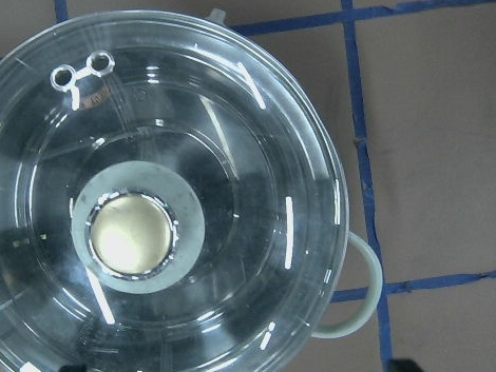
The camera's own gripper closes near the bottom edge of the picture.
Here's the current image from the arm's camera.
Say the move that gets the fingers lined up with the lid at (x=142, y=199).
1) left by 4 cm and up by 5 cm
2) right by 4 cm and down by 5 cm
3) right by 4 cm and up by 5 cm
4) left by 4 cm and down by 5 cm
1

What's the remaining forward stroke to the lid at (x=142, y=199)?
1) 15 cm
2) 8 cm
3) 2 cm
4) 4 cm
2

